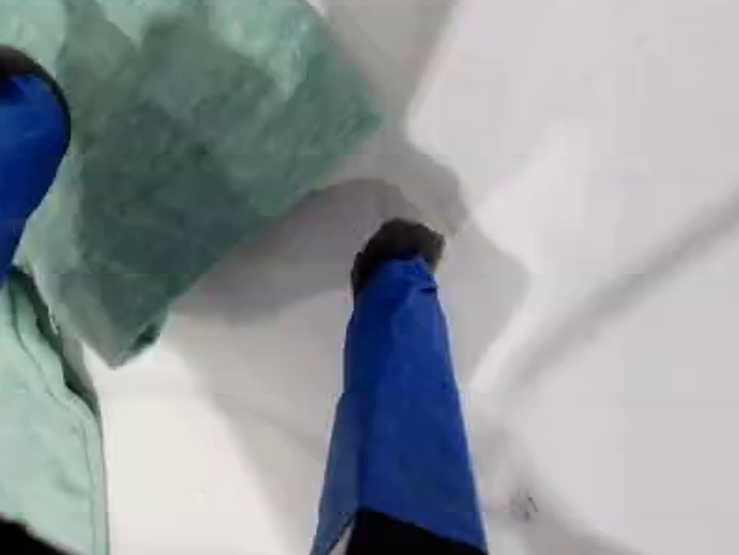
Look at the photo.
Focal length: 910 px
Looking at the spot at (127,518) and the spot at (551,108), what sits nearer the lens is the spot at (551,108).
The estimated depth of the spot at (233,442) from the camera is 10in.
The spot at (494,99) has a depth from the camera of 8in.
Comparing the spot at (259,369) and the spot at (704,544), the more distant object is the spot at (259,369).
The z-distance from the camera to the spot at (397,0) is 8in.
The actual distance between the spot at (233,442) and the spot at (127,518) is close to 2in.
